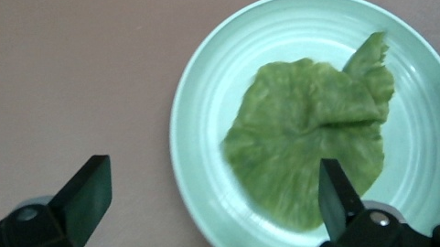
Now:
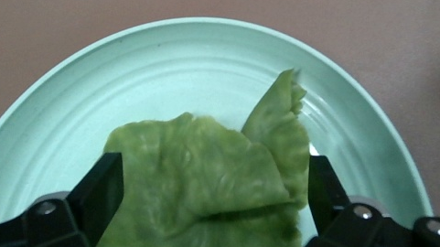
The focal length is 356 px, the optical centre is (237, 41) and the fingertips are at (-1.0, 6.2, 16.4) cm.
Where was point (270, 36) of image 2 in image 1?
[366, 6]
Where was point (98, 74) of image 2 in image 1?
[244, 28]
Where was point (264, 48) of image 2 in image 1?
[361, 14]
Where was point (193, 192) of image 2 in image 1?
[319, 109]
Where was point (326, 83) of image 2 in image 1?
[402, 41]
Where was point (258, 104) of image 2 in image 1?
[355, 54]
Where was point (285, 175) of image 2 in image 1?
[376, 102]
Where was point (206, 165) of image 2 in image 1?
[327, 94]
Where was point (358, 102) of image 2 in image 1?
[426, 55]
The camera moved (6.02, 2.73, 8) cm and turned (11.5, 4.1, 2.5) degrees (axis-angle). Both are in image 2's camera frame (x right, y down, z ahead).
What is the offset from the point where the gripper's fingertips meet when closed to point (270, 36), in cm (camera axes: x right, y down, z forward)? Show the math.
Same point in image 1: (366, 6)
Lens distortion: small
Without the rotation = (366, 6) rotated by (-11.5, -4.1, -2.5) degrees = (338, 73)
Parallax in x = 338 − 270 = 68 px
Pixels from centre = 338 − 237 = 101 px
Depth = (focal length × move right − pixels from centre × move ahead) ÷ parallax = (356 × 6.02 − 101 × 8) ÷ 68 = (2143.12 − 808) ÷ 68 = 1335.12 ÷ 68 = 19.6 cm
Right of the camera = (x − centre x) × depth ÷ focal length = (270 − 237) × 19.6 ÷ 356 = 1.8 cm
Down from the camera = (y − centre y) × depth ÷ focal length = (36 − 41) × 19.6 ÷ 356 = -0.3 cm
Offset = (right, down, depth) − fingertips = (1.8, -0.3, 19.6) − (-1.0, 6.2, 16.4) = (2.8, -6.5, 3.2) cm
Would the fingertips close on that exact spot? no
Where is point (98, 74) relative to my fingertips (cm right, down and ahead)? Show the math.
Same point in image 1: (244, 28)
Lens distortion: small
Without the rotation = (244, 28) rotated by (-11.5, -4.1, -2.5) degrees = (219, 100)
Parallax in x = 219 − 98 = 121 px
Pixels from centre = 219 − 237 = -18 px
Depth = (focal length × move right − pixels from centre × move ahead) ÷ parallax = (356 × 6.02 − (-18) × 8) ÷ 121 = (2143.12 − (-144)) ÷ 121 = 2287.12 ÷ 121 = 18.9 cm
Right of the camera = (x − centre x) × depth ÷ focal length = (98 − 237) × 18.9 ÷ 356 = -7.4 cm
Down from the camera = (y − centre y) × depth ÷ focal length = (74 − 41) × 18.9 ÷ 356 = 1.8 cm
Offset = (right, down, depth) − fingertips = (-7.4, 1.8, 18.9) − (-1.0, 6.2, 16.4) = (-6.4, -4.4, 2.5) cm
Would the fingertips close on that exact spot? no
